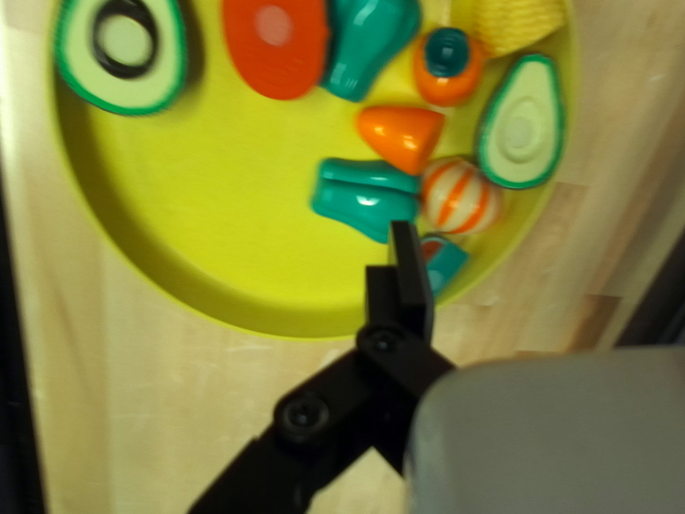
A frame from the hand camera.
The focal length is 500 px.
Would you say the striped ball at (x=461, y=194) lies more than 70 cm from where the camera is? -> no
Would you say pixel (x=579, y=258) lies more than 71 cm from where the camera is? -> no
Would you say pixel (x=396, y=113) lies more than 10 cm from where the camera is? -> yes
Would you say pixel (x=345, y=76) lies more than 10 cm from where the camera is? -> yes
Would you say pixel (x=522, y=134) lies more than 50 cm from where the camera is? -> no
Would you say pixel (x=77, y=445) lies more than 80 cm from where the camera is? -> no
